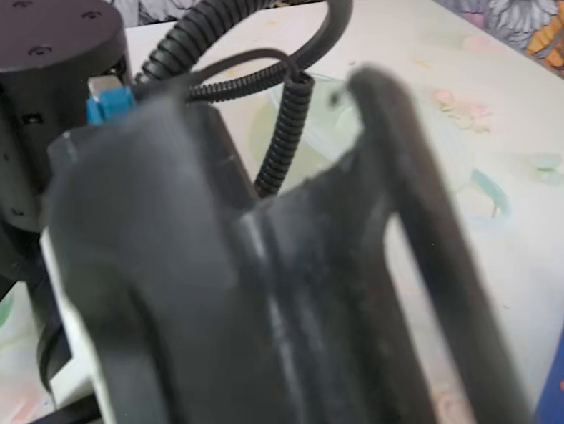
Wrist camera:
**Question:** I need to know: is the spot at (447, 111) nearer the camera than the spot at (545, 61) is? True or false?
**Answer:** True

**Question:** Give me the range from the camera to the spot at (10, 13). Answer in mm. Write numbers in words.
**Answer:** One hundred sixty-eight millimetres

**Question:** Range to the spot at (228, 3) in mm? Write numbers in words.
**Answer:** One hundred twenty-four millimetres

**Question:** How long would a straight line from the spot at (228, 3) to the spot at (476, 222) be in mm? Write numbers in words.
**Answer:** Two hundred eighty-two millimetres

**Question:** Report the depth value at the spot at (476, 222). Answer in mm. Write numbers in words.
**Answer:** Three hundred fifty-three millimetres

